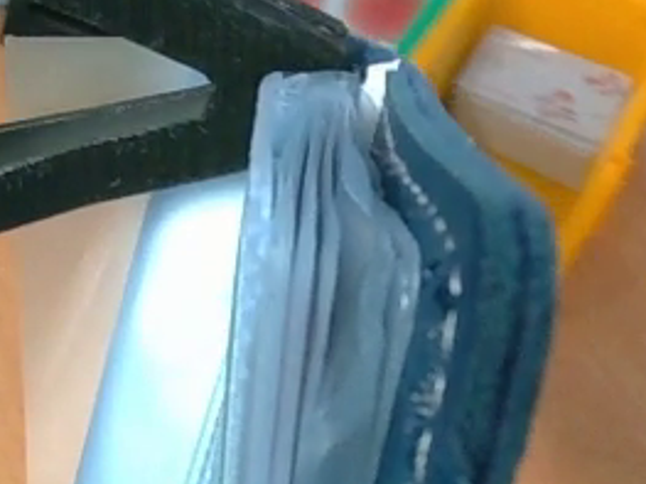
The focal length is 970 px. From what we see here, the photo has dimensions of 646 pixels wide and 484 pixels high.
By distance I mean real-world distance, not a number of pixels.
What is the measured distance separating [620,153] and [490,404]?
0.452 metres

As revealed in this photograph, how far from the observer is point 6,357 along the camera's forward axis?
0.495 meters

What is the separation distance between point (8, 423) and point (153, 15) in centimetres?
40.8

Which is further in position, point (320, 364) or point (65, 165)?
point (65, 165)

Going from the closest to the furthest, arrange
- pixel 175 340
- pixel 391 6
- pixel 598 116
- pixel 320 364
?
pixel 320 364, pixel 175 340, pixel 598 116, pixel 391 6

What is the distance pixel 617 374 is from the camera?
0.509 m

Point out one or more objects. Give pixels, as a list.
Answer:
- folded holder (467,394)

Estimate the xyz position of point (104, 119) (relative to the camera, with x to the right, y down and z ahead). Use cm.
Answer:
(-2.8, -1.5, 12.2)

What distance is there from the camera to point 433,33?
53.1cm

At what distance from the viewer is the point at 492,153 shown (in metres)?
0.583

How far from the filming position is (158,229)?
129mm

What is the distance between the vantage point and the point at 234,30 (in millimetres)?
110

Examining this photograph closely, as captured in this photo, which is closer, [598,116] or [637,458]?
[637,458]

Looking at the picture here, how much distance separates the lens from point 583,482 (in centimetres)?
47.3

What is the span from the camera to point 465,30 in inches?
22.11

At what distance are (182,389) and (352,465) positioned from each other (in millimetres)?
53

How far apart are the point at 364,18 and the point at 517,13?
0.090m

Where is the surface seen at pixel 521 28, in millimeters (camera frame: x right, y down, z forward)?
(116, -125, 598)
